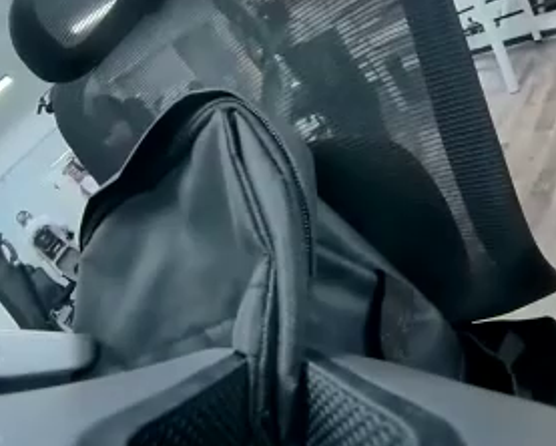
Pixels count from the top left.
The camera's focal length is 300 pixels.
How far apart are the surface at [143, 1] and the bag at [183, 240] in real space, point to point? Around 30.9 cm.
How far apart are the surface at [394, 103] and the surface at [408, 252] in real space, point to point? Around 14.7 cm.
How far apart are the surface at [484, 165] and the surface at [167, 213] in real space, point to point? Around 24.4 cm.
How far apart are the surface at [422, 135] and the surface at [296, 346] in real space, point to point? Around 21.8 cm.
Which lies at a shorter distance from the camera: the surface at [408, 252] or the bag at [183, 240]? The bag at [183, 240] is the nearer one.
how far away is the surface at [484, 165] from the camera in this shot Its depth is about 22.2 cm.
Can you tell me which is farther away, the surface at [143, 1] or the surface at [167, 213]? That's the surface at [143, 1].
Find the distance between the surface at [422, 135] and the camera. Close to 23.8 cm.
